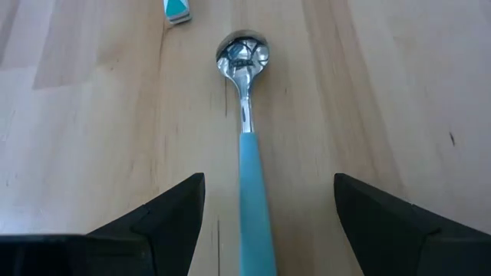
In the wrist camera image, the vertical offset of the blue-handled spoon located at (245, 115) from the gripper's pointing line is 1.0 inches up.
Depth-wise, along the approach, the blue-handled spoon located at (245, 115) lies in front of the fingers by 1.0 inches.
Relative to the gripper, the blue-handled spoon located at (245, 115) is on the left.
